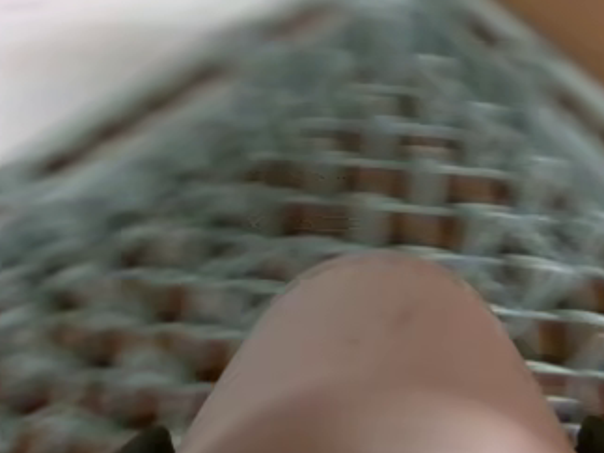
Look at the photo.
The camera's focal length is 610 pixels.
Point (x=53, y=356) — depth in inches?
17.0 inches
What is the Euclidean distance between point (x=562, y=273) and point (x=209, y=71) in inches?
12.4 inches
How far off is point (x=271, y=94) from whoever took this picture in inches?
19.9 inches
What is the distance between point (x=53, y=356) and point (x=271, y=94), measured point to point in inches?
10.2 inches
